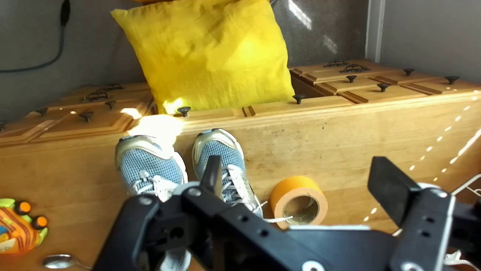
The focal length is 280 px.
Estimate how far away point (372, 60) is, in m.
1.240
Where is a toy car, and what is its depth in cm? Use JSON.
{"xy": [18, 228], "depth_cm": 54.0}
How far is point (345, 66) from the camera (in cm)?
109.7
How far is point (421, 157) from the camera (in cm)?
63.7
